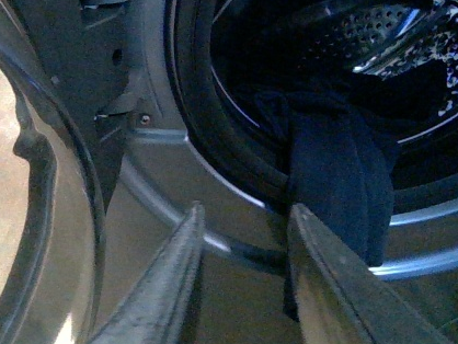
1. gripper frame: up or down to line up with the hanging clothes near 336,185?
You'd move down.
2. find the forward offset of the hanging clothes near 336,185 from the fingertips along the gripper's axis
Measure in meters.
Something like 0.264m.
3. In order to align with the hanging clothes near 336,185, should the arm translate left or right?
right
